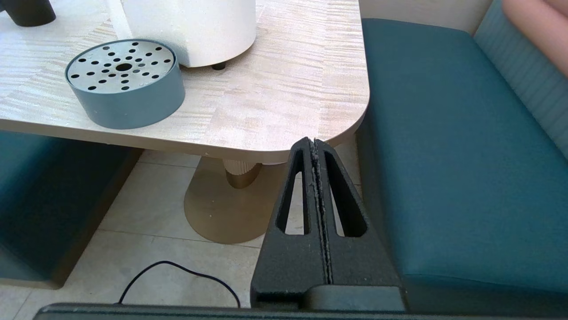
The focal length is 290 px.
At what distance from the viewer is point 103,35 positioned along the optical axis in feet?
1.571

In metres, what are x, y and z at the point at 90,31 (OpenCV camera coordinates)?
(-0.337, -0.222, 0.489)

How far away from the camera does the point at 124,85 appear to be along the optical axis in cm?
31.2

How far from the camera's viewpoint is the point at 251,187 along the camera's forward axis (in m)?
1.130

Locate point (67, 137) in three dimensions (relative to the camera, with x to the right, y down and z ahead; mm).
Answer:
(-264, -29, 342)

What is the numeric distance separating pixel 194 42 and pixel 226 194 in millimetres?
791

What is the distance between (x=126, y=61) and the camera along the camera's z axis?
0.347 m

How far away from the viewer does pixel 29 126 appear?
1.115 feet

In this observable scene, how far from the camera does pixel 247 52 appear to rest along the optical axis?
1.520 feet

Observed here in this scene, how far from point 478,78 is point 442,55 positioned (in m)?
0.168

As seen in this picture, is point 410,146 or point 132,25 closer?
point 132,25

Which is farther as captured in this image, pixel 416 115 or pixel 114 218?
pixel 114 218

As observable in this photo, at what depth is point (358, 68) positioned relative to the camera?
17.79 inches

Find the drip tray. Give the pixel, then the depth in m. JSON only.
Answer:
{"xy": [125, 82], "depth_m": 0.320}

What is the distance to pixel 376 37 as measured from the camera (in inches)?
46.66

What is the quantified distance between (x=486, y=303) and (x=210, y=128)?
0.676 meters

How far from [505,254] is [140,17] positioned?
2.506ft

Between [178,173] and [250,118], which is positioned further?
[178,173]
